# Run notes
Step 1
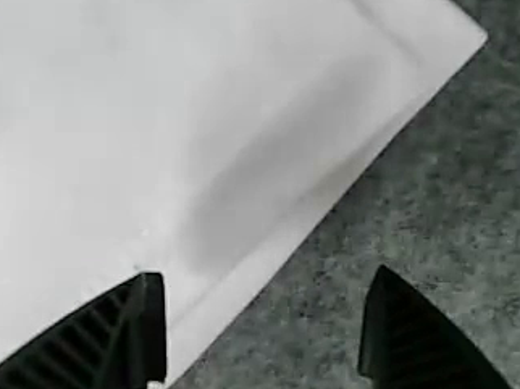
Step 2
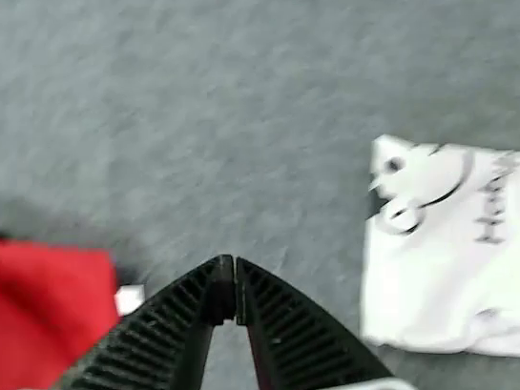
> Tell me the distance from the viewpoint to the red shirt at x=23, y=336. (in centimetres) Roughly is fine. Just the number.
24
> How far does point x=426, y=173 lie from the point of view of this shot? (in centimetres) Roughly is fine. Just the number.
33
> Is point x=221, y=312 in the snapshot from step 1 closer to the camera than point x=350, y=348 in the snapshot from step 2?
No.
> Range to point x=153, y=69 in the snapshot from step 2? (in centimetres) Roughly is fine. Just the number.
34
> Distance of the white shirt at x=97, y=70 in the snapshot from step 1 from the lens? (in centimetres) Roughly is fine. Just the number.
14
